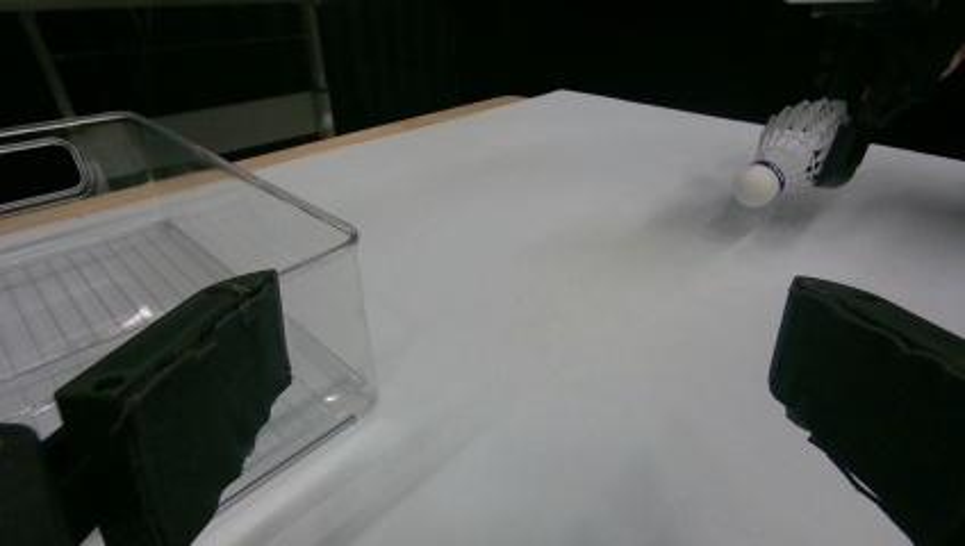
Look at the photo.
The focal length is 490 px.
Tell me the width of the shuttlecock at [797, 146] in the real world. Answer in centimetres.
4.2 cm.
